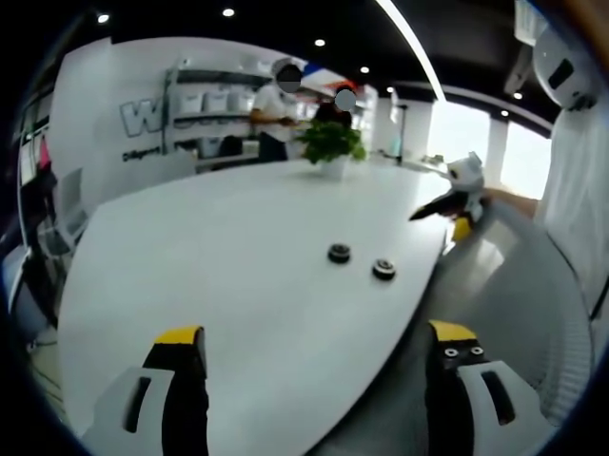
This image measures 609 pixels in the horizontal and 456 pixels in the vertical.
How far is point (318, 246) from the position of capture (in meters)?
0.404

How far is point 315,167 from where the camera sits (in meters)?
1.271

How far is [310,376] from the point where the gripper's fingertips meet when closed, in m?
0.106

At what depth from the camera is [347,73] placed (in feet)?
11.014

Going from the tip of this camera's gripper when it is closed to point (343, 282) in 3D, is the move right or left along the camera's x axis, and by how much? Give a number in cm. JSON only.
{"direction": "right", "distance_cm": 4.7}

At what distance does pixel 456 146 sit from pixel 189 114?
5.327 meters

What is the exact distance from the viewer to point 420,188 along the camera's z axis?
40.23 inches

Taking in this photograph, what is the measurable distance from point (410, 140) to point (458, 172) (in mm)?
5260

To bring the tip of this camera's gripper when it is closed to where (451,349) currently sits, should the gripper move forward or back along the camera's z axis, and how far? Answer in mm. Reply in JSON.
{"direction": "back", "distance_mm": 49}

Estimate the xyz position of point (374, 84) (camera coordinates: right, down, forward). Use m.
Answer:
(1.594, -3.761, 3.888)

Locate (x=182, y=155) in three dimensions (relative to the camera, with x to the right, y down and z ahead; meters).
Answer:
(-0.837, -0.510, 1.054)

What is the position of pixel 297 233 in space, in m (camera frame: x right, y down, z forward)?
(-0.030, -0.001, 0.451)

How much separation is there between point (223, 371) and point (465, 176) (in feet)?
1.559

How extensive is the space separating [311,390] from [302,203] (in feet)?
1.739

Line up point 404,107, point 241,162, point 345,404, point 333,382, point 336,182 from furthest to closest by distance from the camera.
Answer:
point 241,162, point 404,107, point 336,182, point 333,382, point 345,404

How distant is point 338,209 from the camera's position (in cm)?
60.3

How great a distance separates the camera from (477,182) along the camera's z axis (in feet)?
0.912

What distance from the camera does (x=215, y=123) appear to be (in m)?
2.264

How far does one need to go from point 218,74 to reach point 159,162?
1506mm

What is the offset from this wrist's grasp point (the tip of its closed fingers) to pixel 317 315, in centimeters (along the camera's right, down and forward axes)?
(0.5, 4.9, 13.4)

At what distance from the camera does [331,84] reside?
10.695 feet

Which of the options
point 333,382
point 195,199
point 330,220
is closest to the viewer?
point 333,382

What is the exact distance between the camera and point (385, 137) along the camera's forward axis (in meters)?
4.600

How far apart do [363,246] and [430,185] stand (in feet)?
3.488

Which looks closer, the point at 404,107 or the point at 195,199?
the point at 195,199

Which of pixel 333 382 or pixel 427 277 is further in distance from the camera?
pixel 427 277

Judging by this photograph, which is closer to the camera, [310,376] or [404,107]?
[310,376]
